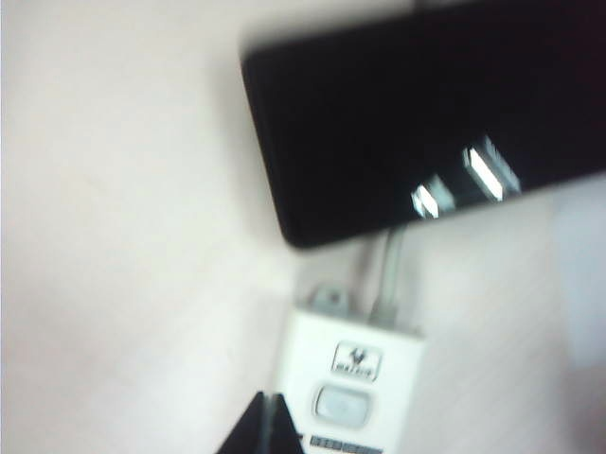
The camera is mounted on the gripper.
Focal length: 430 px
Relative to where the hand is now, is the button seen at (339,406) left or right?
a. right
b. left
a
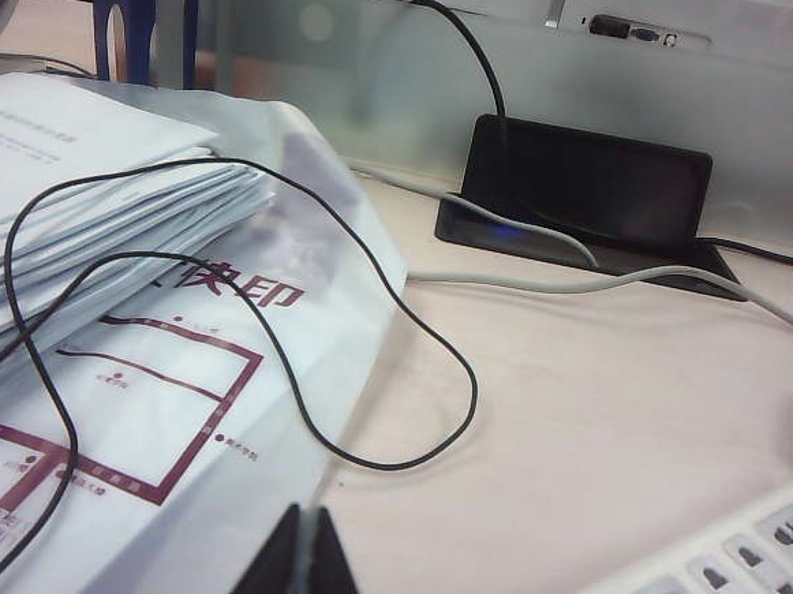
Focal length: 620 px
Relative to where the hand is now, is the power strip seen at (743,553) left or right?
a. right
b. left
a
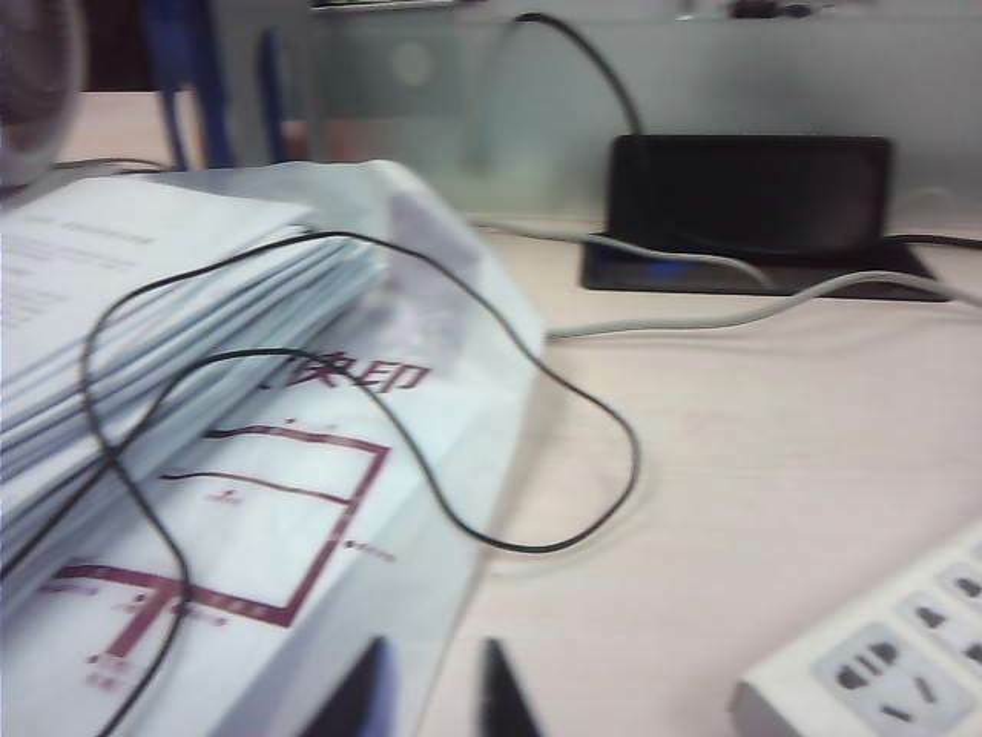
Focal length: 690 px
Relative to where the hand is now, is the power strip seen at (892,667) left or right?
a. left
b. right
b
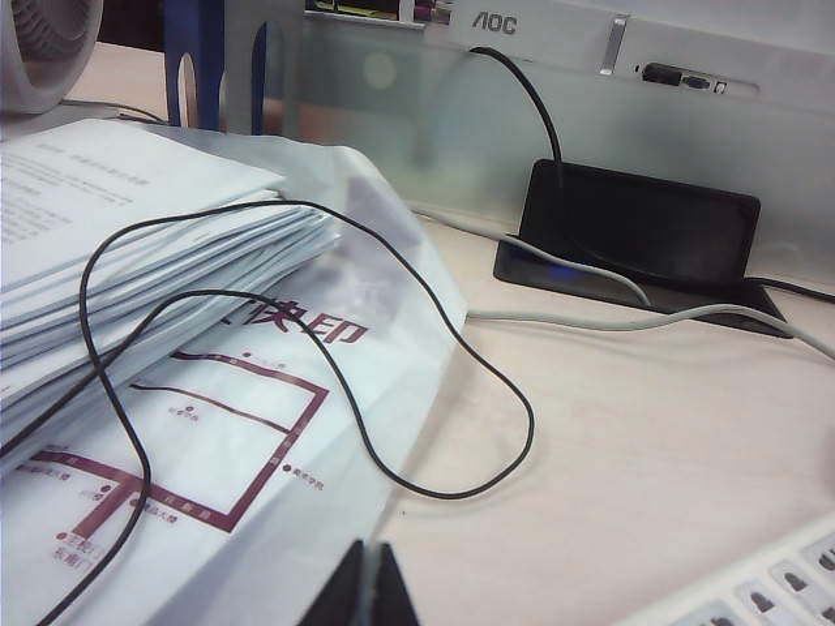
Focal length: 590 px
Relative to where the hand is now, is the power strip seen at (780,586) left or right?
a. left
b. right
b
